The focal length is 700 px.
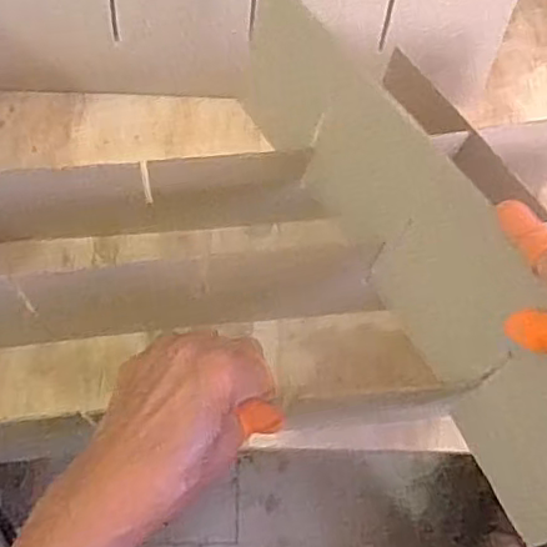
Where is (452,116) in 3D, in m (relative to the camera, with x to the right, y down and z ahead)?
(0.128, -0.114, 0.491)

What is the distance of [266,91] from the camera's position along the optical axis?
48.8 centimetres

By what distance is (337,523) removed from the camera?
83.6cm

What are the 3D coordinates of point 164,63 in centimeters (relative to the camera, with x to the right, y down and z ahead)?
(-9.5, -18.3, 58.3)

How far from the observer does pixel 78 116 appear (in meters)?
0.612

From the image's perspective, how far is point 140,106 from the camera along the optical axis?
627 mm

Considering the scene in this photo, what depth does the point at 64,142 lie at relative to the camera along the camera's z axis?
599 mm

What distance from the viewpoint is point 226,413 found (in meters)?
0.359

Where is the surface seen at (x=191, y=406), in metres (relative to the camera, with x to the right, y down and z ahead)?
(-0.040, 0.062, 0.355)

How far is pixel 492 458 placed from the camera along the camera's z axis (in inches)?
16.58

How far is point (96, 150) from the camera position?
600 mm

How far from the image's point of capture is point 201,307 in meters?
0.564
